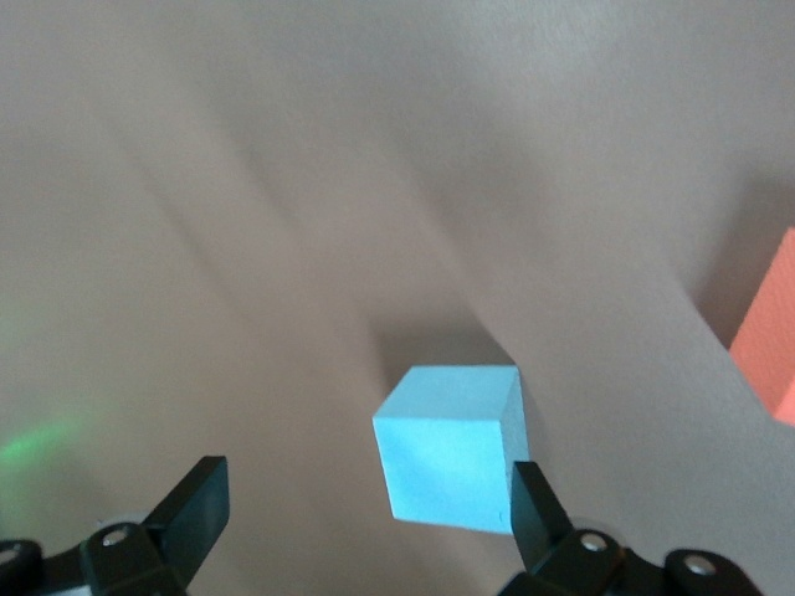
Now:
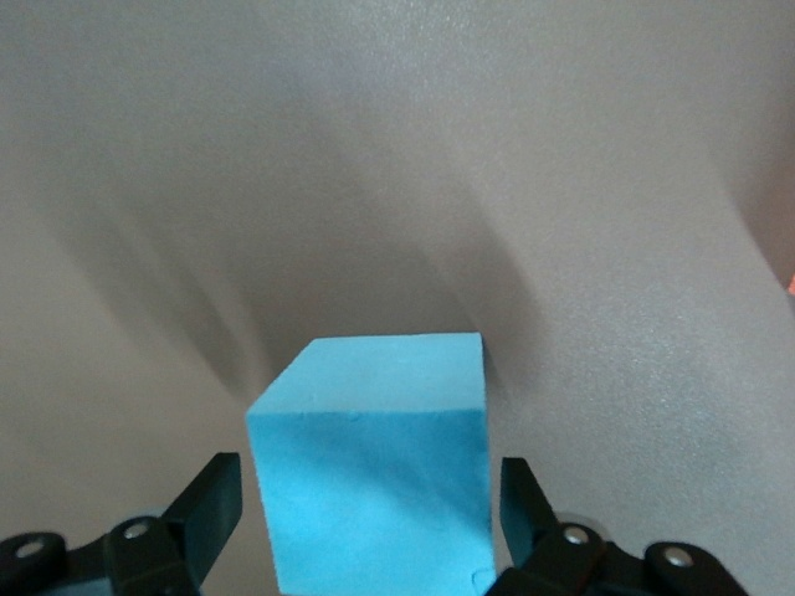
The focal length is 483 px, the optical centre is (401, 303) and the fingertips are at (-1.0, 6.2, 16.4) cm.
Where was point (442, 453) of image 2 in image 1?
[478, 447]
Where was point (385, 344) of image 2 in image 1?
[455, 373]
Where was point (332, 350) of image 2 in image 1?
[423, 376]
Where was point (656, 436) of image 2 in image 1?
[651, 437]
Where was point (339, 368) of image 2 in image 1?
[425, 390]
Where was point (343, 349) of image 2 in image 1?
[430, 375]
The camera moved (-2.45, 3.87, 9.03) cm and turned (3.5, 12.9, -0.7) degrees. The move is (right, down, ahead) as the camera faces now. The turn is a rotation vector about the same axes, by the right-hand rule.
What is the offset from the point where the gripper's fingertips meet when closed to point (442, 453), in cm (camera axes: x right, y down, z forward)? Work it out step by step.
In image 1: (478, 447)
Lens distortion: small
With the camera's turn undone = (478, 447) rotated by (-3.5, -12.9, 0.7) degrees = (367, 479)
Parallax in x = 367 − 442 = -75 px
Pixels from centre = 367 − 401 = -34 px
Depth = (focal length × move right − pixels from centre × move ahead) / parallax = (483 × (-2.45) − (-34) × 9.03) / (-75) = (-1183.35 − (-307.02)) / (-75) = -876.33 / (-75) = 11.7 cm
Right of the camera = (x − centre x) × depth / focal length = (442 − 401) × 11.7 / 483 = 1.0 cm
Down from the camera = (y − centre y) × depth / focal length = (453 − 303) × 11.7 / 483 = 3.6 cm
From the fingertips = (right, down, depth) − fingertips = (1.0, 3.6, 11.7) − (-1.0, 6.2, 16.4) = (2.0, -2.6, -4.7) cm
Between the fingers? no
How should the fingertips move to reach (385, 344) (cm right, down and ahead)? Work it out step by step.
In image 1: (455, 373)
Lens distortion: small
With the camera's turn undone = (455, 373) rotated by (-3.5, -12.9, 0.7) degrees = (345, 404)
Parallax in y = 404 − 344 = 60 px
Pixels from centre = 404 − 303 = 101 px
Depth = (focal length × move down − pixels from centre × move ahead) / parallax = (483 × 3.87 − 101 × 9.03) / 60 = (1869.21 − 912.03) / 60 = 957.18 / 60 = 16.0 cm
Right of the camera = (x − centre x) × depth / focal length = (385 − 401) × 16.0 / 483 = -0.5 cm
Down from the camera = (y − centre y) × depth / focal length = (344 − 303) × 16.0 / 483 = 1.4 cm
From the fingertips = (right, down, depth) − fingertips = (-0.5, 1.4, 16.0) − (-1.0, 6.2, 16.4) = (0.5, -4.8, -0.4) cm
Between the fingers? no
